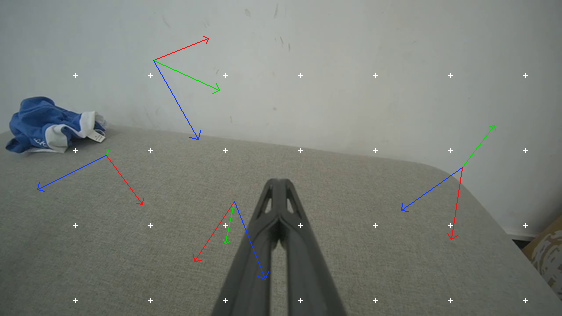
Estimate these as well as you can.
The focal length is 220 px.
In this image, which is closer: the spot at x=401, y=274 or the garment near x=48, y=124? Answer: It looks like the spot at x=401, y=274 is nearer.
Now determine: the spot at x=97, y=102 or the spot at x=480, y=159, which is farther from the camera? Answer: I'd go with the spot at x=97, y=102.
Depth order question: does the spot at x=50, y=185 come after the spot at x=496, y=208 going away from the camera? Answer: no
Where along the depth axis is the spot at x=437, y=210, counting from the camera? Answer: Around 0.353 m.
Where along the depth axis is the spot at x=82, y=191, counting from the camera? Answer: I'd estimate 0.307 m.
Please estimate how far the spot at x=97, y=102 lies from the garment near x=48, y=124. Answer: The distance is about 0.334 m.
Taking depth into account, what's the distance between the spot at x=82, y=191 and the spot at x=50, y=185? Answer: About 0.058 m, straight-line.
